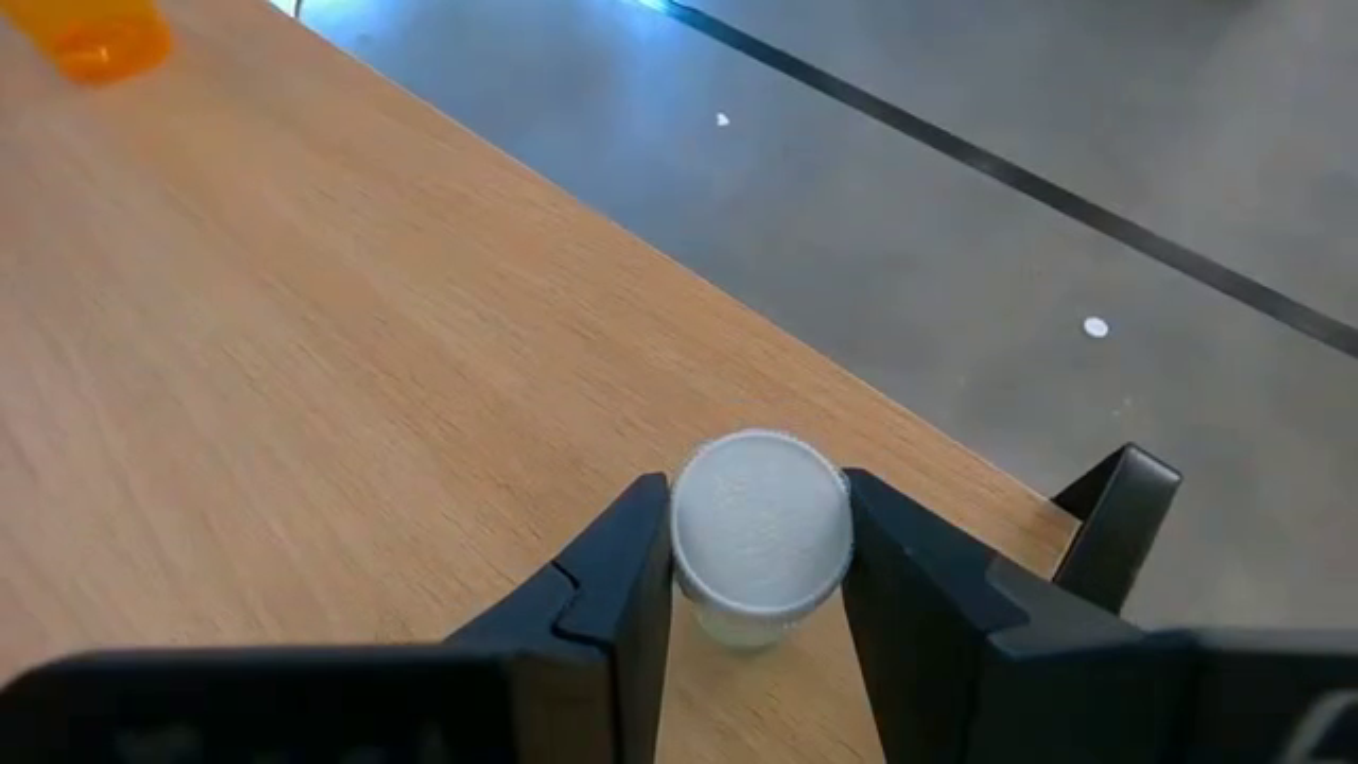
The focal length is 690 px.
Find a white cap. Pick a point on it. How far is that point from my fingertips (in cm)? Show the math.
Where the fingertips would meet: at (755, 501), depth ≈ 10.9 cm
White cap: at (760, 521), depth ≈ 9.4 cm
Ahead = object depth - fingertip depth = 9.4 - 10.9 = -1.5 cm
Right of the fingertips ≈ -0.1 cm
Down from the fingertips ≈ 0.0 cm
Distance = √(ahead² + right² + down²) = √((-1.5)² + (-0.1)² + 0.0²) = 1.5 cm
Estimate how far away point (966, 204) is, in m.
1.470
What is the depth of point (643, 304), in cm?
18.8
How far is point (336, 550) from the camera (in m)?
0.153
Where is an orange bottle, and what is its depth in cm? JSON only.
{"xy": [100, 39], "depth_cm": 22.6}
